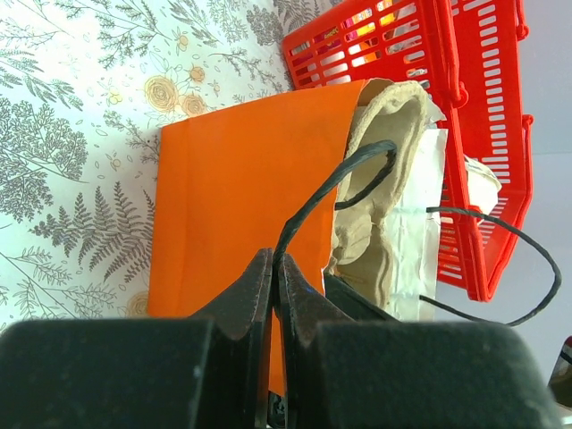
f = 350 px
The range from the camera to the spot at pixel x=93, y=259 is 34.4 cm.
The scene depth at the spot at pixel x=95, y=147 is 33.9 cm.
Looking through the camera, the spot at pixel x=361, y=97 is about 19.2 cm away.
Of the pair the spot at pixel x=515, y=145 and the spot at pixel x=167, y=66, the one farther out is the spot at pixel x=515, y=145.
The real-world distance between the spot at pixel x=515, y=145 and the spot at pixel x=167, y=66 is approximately 59.2 cm.
